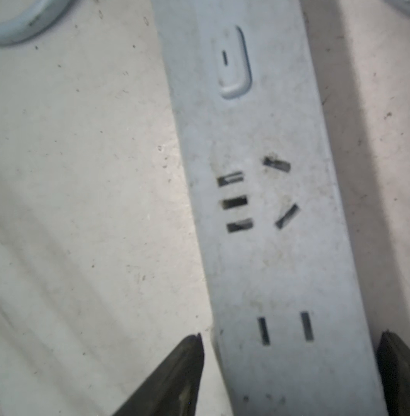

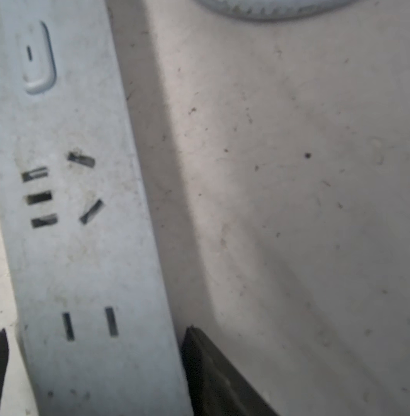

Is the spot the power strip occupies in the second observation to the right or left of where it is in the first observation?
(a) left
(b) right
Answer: a
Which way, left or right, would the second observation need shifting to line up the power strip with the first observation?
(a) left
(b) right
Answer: b
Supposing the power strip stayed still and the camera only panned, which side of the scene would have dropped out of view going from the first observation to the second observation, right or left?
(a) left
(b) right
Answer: a
